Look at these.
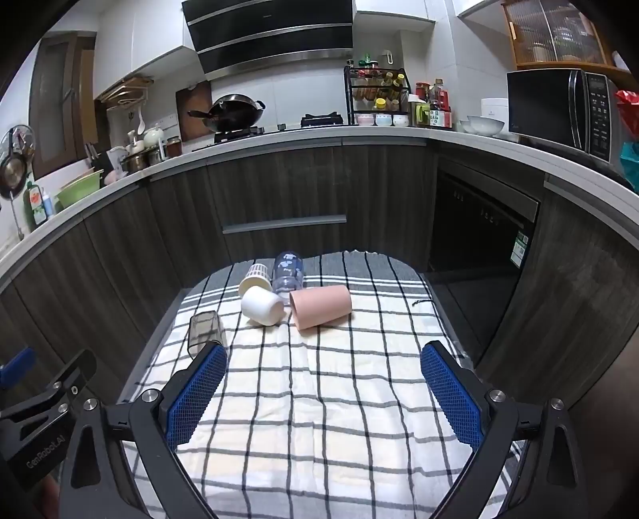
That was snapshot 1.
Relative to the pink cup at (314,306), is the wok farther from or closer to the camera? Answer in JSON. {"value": "farther"}
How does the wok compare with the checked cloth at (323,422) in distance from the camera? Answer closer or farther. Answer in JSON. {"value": "farther"}
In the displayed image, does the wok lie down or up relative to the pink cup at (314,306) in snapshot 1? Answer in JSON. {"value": "up"}
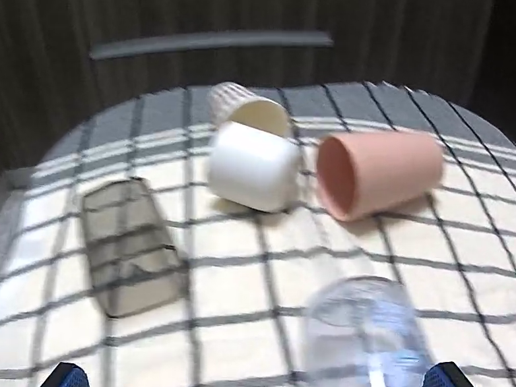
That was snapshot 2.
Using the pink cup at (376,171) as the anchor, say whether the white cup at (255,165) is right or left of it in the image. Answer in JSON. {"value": "left"}
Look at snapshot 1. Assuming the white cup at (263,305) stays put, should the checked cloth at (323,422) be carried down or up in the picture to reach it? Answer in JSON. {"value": "up"}
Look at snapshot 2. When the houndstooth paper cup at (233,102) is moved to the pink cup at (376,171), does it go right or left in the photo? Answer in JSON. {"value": "right"}
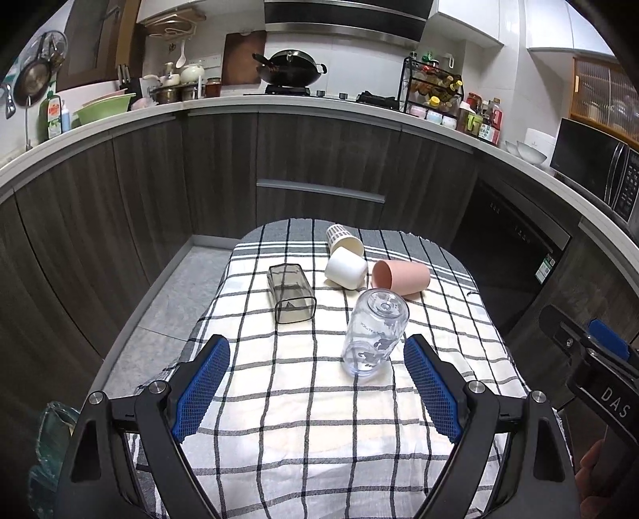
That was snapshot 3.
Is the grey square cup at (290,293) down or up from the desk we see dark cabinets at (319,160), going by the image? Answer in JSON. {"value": "down"}
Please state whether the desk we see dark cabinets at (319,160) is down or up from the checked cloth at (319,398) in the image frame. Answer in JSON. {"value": "up"}
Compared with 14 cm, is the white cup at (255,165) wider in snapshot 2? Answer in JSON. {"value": false}
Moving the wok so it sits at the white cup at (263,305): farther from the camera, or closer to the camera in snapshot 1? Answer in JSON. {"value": "closer"}
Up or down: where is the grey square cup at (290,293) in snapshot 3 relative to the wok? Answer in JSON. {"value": "down"}
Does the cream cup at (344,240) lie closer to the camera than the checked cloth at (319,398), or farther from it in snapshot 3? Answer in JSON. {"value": "farther"}
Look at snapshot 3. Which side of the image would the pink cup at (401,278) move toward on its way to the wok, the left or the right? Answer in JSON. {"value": "left"}
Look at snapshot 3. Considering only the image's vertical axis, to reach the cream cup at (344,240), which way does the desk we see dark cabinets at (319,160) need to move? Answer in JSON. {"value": "down"}
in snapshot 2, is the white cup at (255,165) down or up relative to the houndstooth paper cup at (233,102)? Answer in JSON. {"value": "down"}
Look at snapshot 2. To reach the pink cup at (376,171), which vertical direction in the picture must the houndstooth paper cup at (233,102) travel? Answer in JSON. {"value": "down"}
